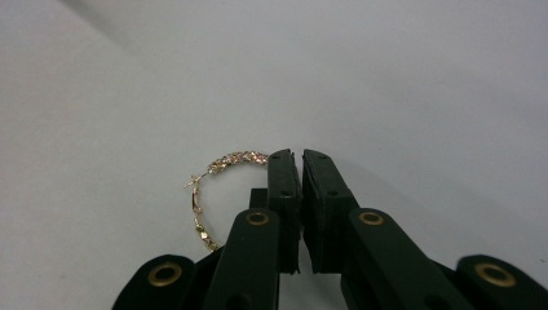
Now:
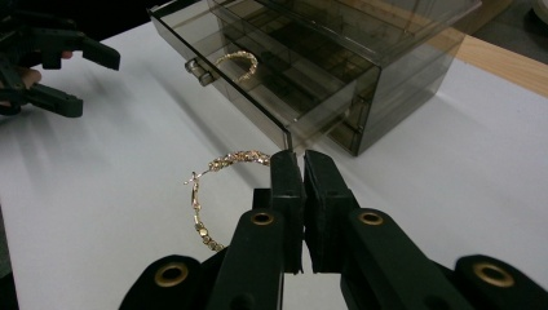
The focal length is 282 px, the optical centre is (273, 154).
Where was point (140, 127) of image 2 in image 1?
out of view
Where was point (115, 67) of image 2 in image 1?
out of view
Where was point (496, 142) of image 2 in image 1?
out of view
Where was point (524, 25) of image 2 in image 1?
out of view
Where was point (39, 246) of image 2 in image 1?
out of view
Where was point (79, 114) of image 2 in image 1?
out of view
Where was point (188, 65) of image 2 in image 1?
out of view
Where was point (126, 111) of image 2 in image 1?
out of view
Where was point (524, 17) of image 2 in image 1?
out of view
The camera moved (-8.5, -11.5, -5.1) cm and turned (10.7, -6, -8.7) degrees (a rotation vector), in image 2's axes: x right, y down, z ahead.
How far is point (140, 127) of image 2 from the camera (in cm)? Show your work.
In image 1: out of view, so can't triangulate
Depth by eye ~ 32.4 cm
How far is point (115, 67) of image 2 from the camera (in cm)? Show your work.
In image 1: out of view, so can't triangulate
Depth by eye ~ 33.5 cm
